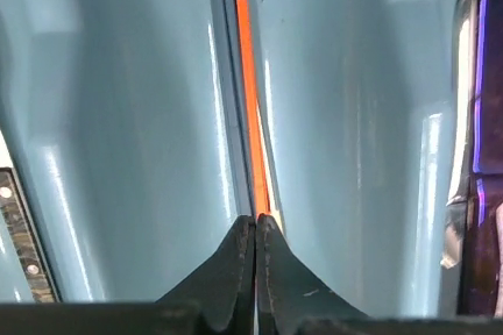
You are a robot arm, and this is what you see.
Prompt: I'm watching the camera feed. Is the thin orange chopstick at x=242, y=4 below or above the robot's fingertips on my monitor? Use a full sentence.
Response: The thin orange chopstick at x=242, y=4 appears above the robot's fingertips in the image.

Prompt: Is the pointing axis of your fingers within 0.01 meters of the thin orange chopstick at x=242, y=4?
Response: no

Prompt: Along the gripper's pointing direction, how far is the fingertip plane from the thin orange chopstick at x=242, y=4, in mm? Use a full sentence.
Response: The forward distance from the fingertips along the gripper's pointing direction to the thin orange chopstick at x=242, y=4 is 93 millimeters.

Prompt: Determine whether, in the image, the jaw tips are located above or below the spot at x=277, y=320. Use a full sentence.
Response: The jaw tips appear above the spot at x=277, y=320 in the image.

